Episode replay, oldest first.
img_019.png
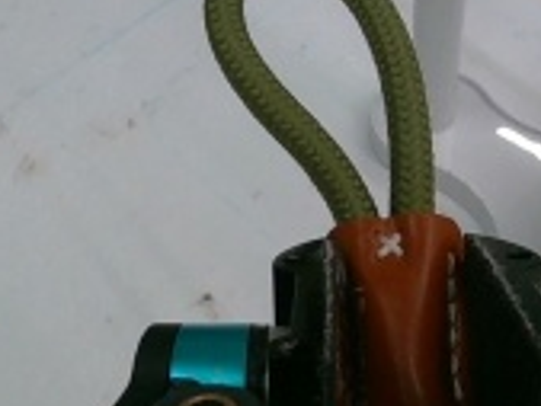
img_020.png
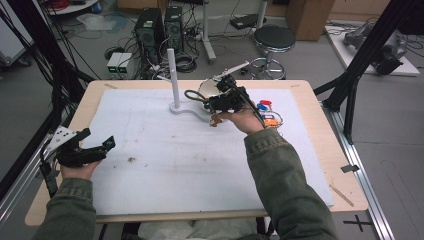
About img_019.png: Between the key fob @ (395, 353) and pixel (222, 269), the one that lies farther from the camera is pixel (222, 269).
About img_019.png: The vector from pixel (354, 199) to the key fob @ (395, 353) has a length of 29 millimetres.
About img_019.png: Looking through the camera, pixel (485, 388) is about 87 millimetres away.
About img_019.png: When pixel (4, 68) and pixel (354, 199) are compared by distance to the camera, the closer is pixel (354, 199).
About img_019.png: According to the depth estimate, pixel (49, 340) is 308 millimetres from the camera.
